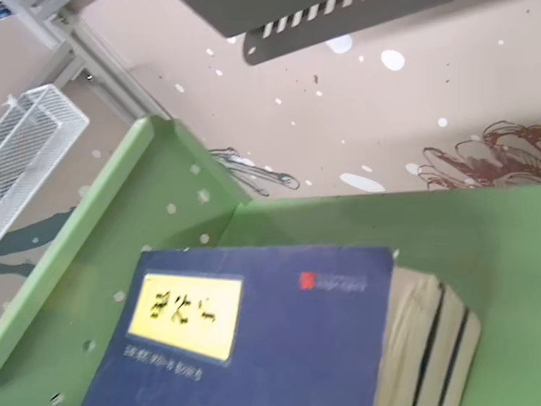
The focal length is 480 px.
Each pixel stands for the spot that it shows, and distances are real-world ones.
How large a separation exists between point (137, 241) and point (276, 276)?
0.461 feet

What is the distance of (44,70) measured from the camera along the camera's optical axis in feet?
2.224

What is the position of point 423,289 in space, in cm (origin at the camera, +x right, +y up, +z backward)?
(5.0, -2.6, -15.0)

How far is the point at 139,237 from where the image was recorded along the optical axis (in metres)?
0.298

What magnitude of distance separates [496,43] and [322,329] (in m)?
0.367

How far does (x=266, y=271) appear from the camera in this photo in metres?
0.186

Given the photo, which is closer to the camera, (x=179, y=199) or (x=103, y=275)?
(x=103, y=275)

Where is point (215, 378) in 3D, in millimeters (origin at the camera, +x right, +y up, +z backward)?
(-21, -66, -191)

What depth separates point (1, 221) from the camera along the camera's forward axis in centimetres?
58.8

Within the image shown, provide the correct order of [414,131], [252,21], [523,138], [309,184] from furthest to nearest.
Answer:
[309,184] → [414,131] → [523,138] → [252,21]

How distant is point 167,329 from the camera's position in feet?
0.760

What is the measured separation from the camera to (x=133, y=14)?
0.649 m

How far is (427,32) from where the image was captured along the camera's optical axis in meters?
0.458

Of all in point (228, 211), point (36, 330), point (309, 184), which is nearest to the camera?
point (36, 330)

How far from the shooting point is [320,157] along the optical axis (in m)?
0.671

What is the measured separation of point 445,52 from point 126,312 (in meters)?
0.360

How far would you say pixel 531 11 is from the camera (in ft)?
1.288

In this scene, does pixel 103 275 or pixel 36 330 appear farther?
pixel 103 275

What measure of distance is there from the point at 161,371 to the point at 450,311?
134 millimetres

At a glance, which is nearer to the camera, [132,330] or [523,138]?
[132,330]

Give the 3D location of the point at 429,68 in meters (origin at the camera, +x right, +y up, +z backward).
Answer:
(0.158, 0.120, -0.482)

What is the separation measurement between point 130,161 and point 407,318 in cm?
19.4

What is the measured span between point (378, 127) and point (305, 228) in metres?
0.324
